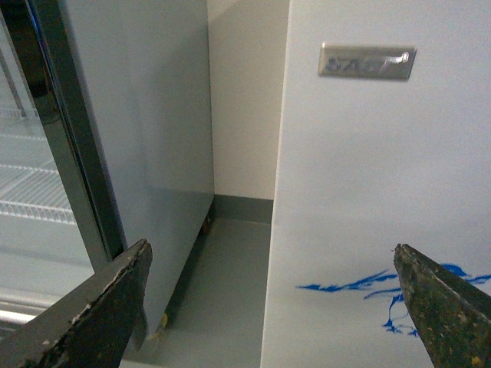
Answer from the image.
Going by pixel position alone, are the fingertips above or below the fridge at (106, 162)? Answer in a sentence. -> The fingertips appear below the fridge at (106, 162) in the shot.
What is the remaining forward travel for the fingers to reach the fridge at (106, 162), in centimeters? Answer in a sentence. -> Measured along the approach axis, the fingertips are short of the fridge at (106, 162) by 28.5 cm.
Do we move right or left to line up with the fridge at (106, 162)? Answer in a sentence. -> Aligning the TCP with the fridge at (106, 162) requires a shift to the left.
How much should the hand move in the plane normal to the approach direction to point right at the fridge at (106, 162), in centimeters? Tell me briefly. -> It's 19.0 cm to the left and 10.1 cm down.
